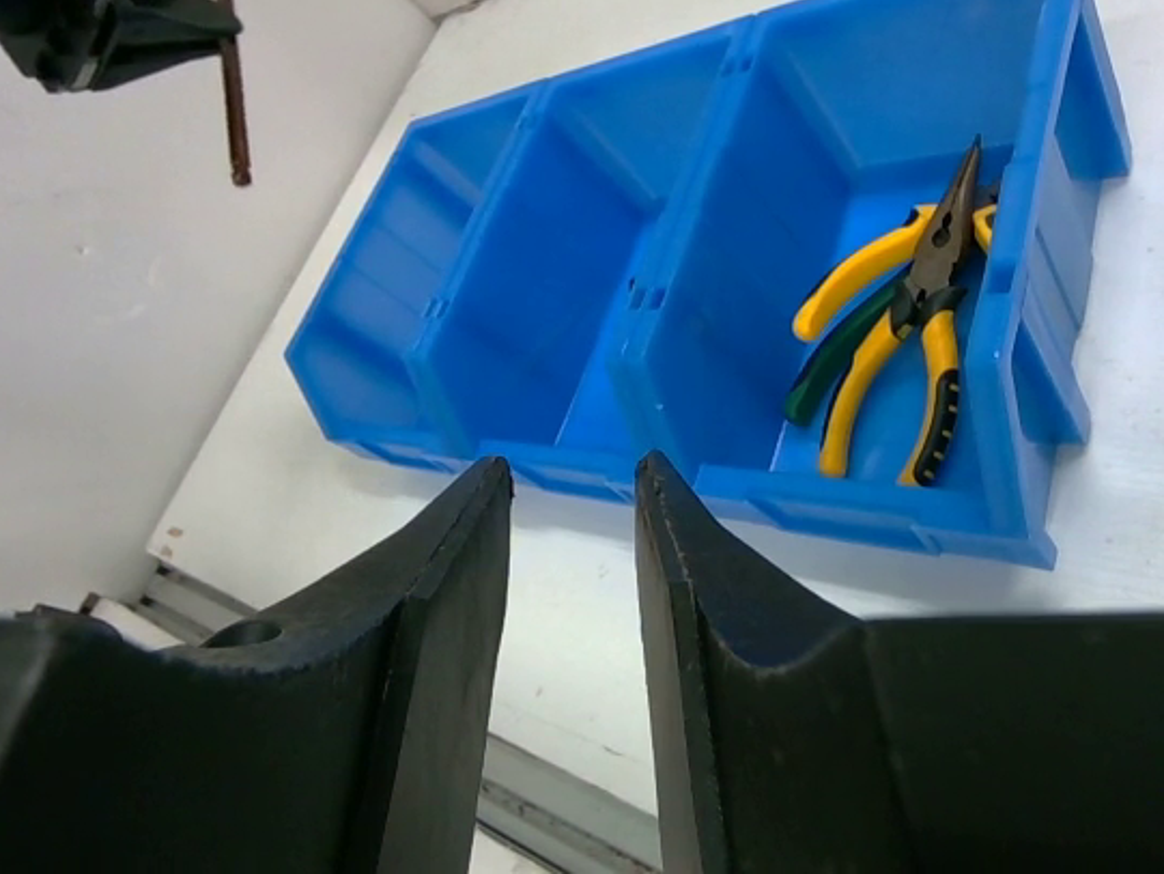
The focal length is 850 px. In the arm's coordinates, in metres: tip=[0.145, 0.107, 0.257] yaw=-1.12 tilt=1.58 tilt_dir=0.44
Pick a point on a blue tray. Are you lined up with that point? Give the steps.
Blue tray: at (564, 287)
Spot straight below the gripper: (1003, 775)
Error right in the image ≈ -0.157 m
Error up in the image ≈ 0.297 m
Image right, in the arm's axes = (cos(yaw), sin(yaw)) = (cos(-1.12), sin(-1.12)) = (0.436, -0.900)
Image up, in the arm's axes = (-sin(yaw), cos(yaw)) = (0.900, 0.436)
Move = error right * image right + error up * image up = -0.157 * (0.436, -0.900) + 0.297 * (0.900, 0.436) = (0.199, 0.271) m
Goal = tip + move = (0.145, 0.107) + (0.199, 0.271) = (0.344, 0.378) m
Distance to move = sqrt(0.199^2 + 0.271^2) = 0.336 m
Lined up (within 0.02 m)? 0.336 >= 0.02, so no
